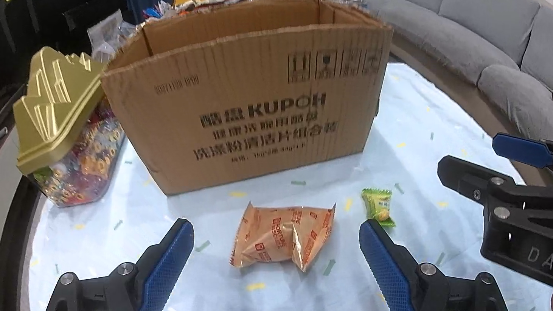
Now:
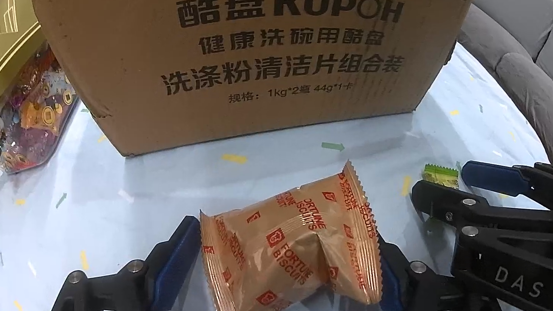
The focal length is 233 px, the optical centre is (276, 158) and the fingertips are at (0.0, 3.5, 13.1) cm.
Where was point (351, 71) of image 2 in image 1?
[301, 137]
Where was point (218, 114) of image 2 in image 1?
[225, 169]
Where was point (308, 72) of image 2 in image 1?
[275, 141]
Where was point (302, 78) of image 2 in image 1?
[272, 145]
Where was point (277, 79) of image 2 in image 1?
[257, 147]
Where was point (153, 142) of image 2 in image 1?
[186, 186]
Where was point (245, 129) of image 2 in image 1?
[243, 176]
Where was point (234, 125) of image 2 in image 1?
[235, 174]
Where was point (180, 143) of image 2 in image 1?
[204, 186]
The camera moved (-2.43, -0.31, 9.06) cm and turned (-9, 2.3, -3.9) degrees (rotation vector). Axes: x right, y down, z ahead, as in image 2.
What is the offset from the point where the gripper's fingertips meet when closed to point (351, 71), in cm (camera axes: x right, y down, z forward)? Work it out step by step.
In image 1: (301, 137)
Lens distortion: too large to triangulate
Depth: about 11.8 cm
Right of the camera: about 4.1 cm
Down from the camera: about -4.8 cm
From the fingertips = (right, down, depth) - fingertips = (4.1, -4.8, 11.8) - (0.0, 3.5, 13.1) = (4.1, -8.3, -1.3) cm
If I closed now, would that point be between the fingertips? no
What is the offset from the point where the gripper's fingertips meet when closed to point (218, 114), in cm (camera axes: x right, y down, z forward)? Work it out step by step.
In image 1: (225, 169)
Lens distortion: too large to triangulate
Depth: about 12.5 cm
Right of the camera: about -3.2 cm
Down from the camera: about -2.5 cm
From the fingertips = (right, down, depth) - fingertips = (-3.2, -2.5, 12.5) - (0.0, 3.5, 13.1) = (-3.2, -6.0, -0.6) cm
If I closed now, would that point be between the fingertips? no
